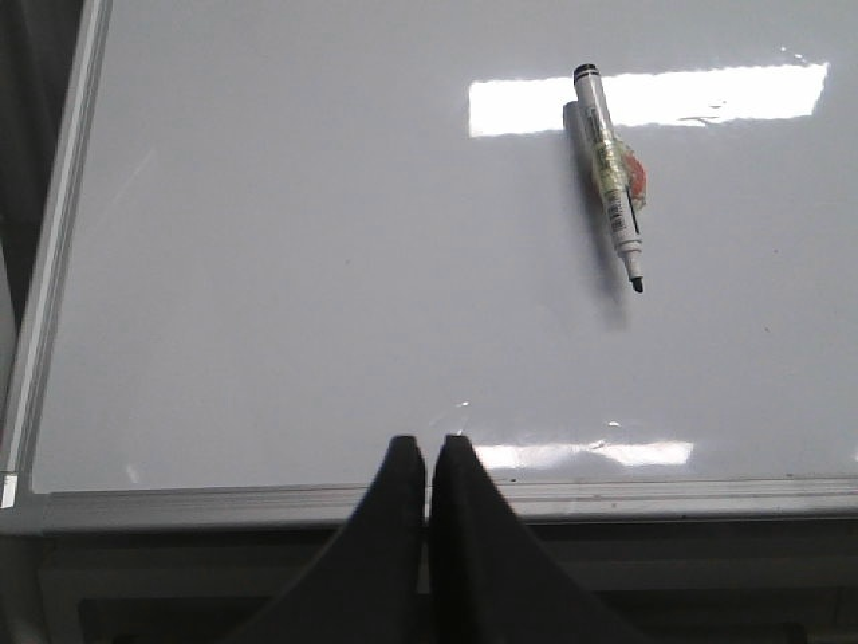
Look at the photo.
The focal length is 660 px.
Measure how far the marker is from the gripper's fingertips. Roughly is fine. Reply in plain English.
approx 27 centimetres

